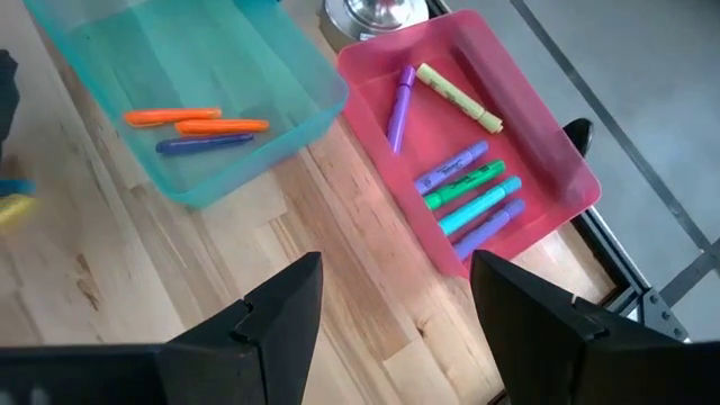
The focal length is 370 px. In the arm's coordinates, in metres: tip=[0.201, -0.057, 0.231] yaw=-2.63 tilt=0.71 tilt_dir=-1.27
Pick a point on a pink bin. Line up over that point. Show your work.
Pink bin: at (473, 169)
Where the gripper would land: (330, 308)
Error right in the picture ~ 0.155 m
Error up in the picture ~ 0.152 m
Picture right, in the arm's axes = (cos(yaw), sin(yaw)) = (cos(-2.63), sin(-2.63)) = (-0.872, -0.490)
Picture up, in the arm's axes = (-sin(yaw), cos(yaw)) = (0.490, -0.872)
Move = error right * picture right + error up * picture up = 0.155 * (-0.872, -0.490) + 0.152 * (0.490, -0.872) = (-0.061, -0.208) m
Goal = tip + move = (0.201, -0.057) + (-0.061, -0.208) = (0.140, -0.265) m
Distance to move = sqrt((-0.061)**2 + (-0.208)**2) = 0.217 m
Already lined up (within 0.02 m)? 0.217 >= 0.02, so no
